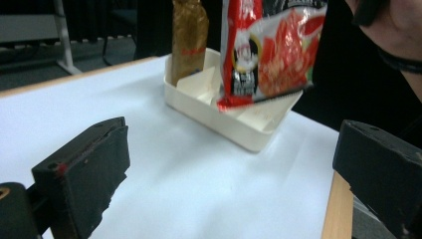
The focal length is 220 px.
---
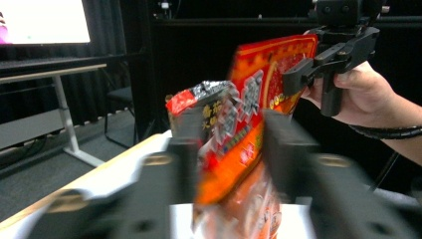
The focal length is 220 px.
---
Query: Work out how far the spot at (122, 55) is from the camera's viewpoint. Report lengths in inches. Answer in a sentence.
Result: Along the camera's viewing axis, the spot at (122, 55) is 52.7 in out.
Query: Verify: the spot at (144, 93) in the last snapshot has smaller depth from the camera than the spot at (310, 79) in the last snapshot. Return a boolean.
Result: false
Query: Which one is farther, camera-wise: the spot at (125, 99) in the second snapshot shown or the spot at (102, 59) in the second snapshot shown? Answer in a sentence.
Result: Ranking the spot at (125, 99) in the second snapshot shown and the spot at (102, 59) in the second snapshot shown by depth, the farther comes out as the spot at (125, 99) in the second snapshot shown.
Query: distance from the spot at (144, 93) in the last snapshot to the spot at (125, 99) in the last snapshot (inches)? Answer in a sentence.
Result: The straight-line distance between the spot at (144, 93) in the last snapshot and the spot at (125, 99) in the last snapshot is 10.9 in.
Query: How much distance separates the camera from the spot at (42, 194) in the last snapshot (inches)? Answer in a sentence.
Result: The distance from the camera to the spot at (42, 194) in the last snapshot is 53.1 in.
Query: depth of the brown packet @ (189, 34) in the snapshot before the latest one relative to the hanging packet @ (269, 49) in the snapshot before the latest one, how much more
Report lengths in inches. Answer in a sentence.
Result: How much farther the brown packet @ (189, 34) in the snapshot before the latest one is than the hanging packet @ (269, 49) in the snapshot before the latest one from the camera: 6.2 in.
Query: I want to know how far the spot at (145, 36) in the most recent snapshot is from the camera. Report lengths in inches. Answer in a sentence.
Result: The spot at (145, 36) in the most recent snapshot appears at a camera distance of 54.6 in.
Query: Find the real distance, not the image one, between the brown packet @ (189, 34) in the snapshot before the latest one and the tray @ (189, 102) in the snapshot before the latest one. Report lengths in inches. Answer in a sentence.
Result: In the real scene, the brown packet @ (189, 34) in the snapshot before the latest one and the tray @ (189, 102) in the snapshot before the latest one are separated by 4.8 in, point to point.
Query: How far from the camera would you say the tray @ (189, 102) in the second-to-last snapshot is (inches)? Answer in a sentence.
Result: The distance from the camera to the tray @ (189, 102) in the second-to-last snapshot is 15.1 in.
